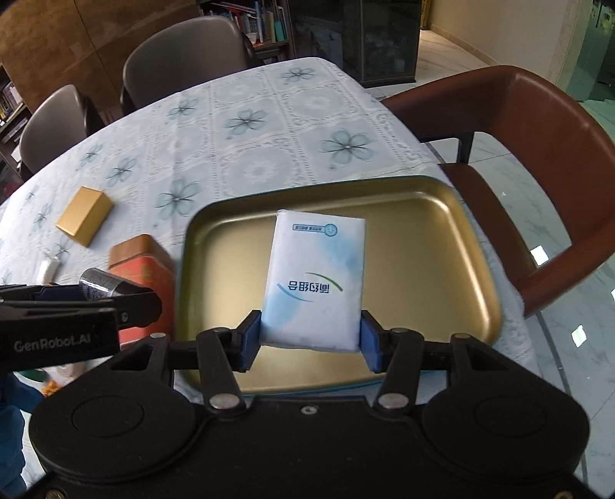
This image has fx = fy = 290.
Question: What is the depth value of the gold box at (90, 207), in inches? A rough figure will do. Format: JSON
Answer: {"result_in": 14}

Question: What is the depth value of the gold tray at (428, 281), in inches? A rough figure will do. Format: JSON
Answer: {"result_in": 11}

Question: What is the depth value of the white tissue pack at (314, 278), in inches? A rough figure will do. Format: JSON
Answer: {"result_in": 5}

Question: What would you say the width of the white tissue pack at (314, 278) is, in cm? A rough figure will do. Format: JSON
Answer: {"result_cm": 4}

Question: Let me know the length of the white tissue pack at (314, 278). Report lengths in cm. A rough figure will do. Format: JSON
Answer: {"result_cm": 7}

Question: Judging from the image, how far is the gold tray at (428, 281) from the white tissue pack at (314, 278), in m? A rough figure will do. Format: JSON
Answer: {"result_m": 0.19}

